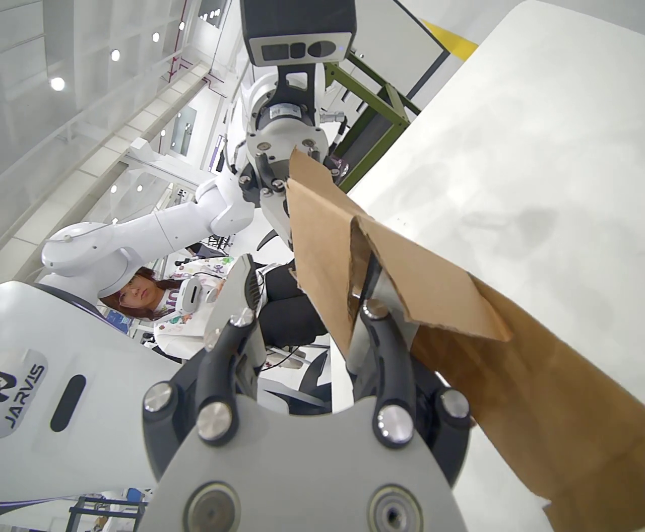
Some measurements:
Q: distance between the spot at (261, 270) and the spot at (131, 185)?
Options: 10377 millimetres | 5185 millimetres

5185 millimetres

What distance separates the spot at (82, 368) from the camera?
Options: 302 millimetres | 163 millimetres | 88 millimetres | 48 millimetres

302 millimetres

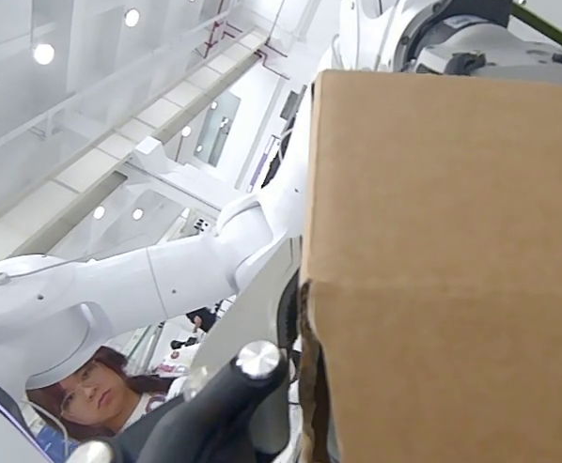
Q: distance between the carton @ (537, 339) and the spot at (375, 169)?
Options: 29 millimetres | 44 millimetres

44 millimetres

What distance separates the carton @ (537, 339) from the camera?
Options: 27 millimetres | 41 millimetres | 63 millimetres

63 millimetres

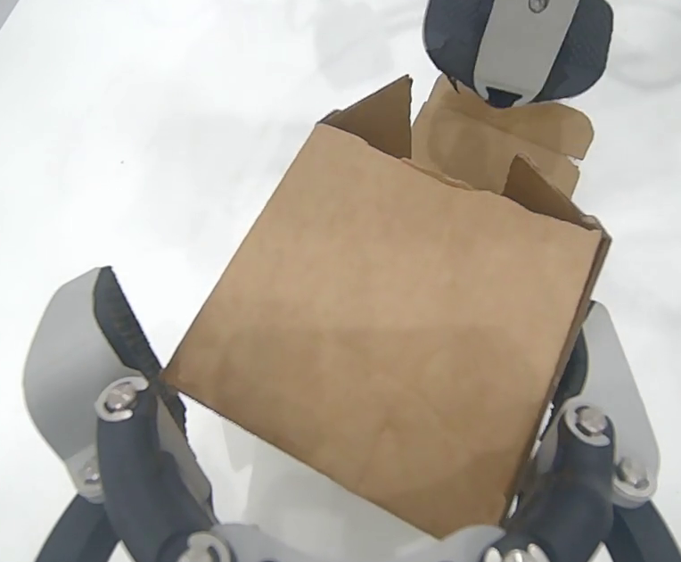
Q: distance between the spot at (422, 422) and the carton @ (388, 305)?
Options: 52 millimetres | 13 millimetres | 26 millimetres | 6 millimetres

26 millimetres

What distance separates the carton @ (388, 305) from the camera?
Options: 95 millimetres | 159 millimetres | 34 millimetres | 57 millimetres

95 millimetres

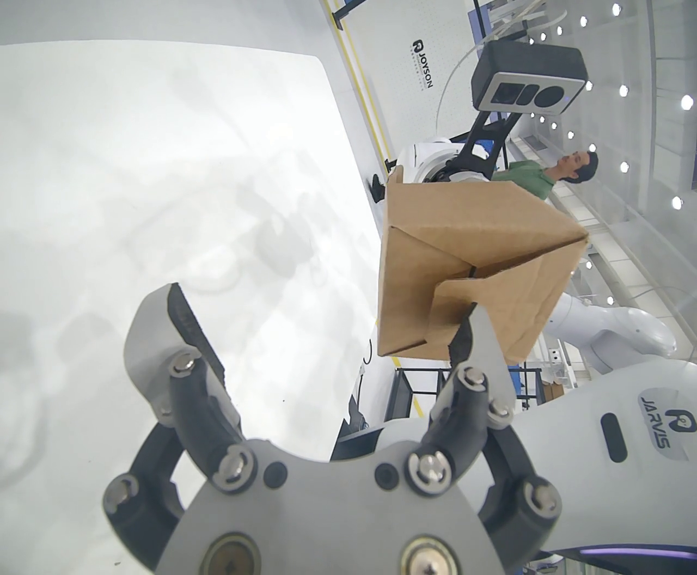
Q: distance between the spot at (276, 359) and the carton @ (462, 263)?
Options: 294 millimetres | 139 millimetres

294 millimetres

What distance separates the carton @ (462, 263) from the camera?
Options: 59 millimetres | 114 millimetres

114 millimetres

